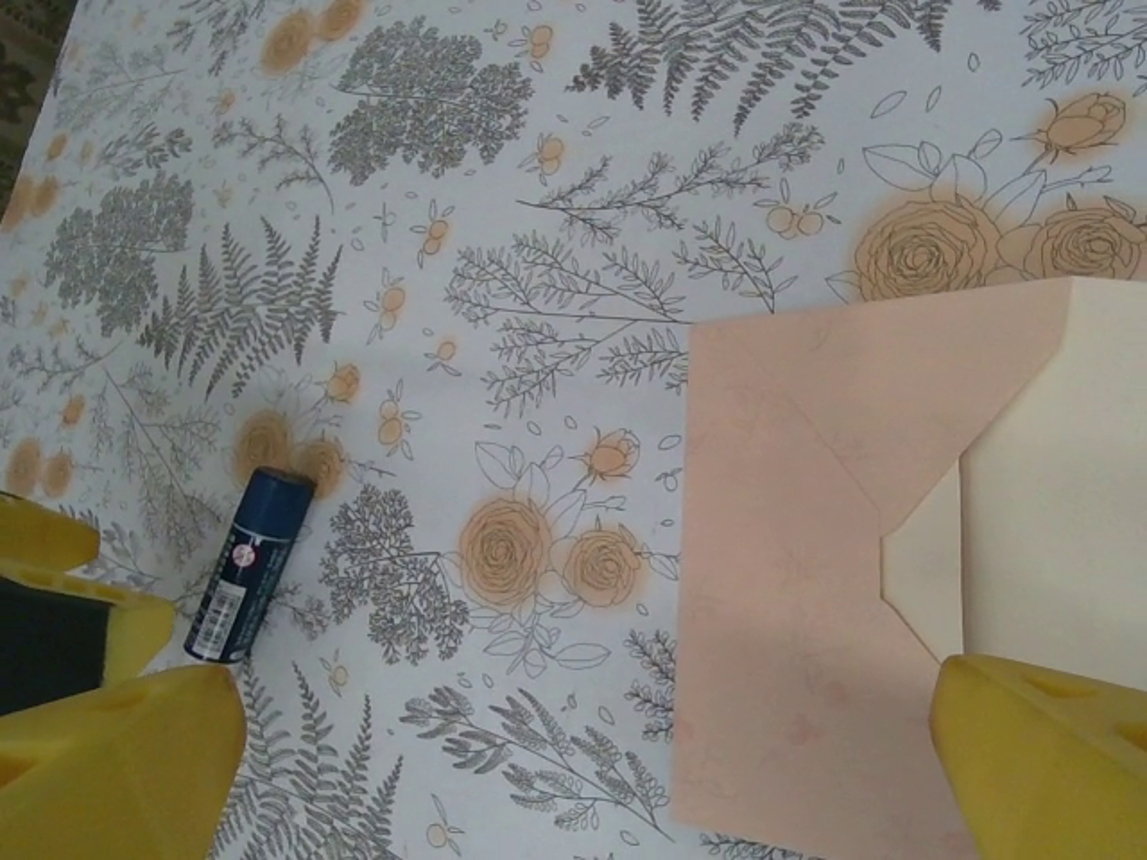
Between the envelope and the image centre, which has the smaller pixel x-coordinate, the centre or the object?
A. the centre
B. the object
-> A
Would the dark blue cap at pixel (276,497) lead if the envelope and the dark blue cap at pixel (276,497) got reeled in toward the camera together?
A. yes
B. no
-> B
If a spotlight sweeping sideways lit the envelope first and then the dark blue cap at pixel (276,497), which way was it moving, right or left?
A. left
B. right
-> A
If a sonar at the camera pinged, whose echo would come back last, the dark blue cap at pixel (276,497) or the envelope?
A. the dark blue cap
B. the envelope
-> A
